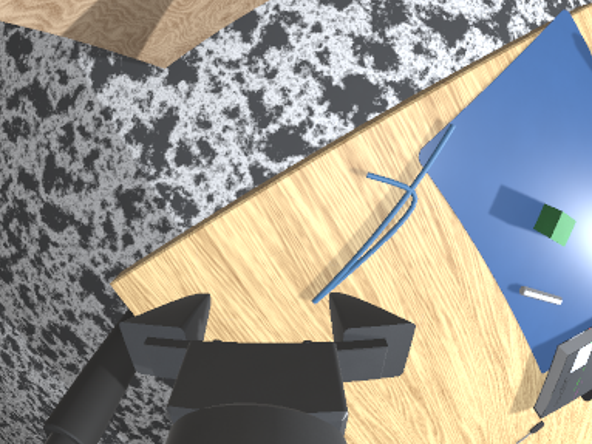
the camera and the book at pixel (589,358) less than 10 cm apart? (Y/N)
N
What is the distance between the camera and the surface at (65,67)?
76.7 cm
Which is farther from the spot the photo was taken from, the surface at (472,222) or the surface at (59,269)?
The surface at (59,269)
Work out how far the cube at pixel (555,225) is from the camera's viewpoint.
21.9 cm
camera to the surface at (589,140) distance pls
22.0 cm
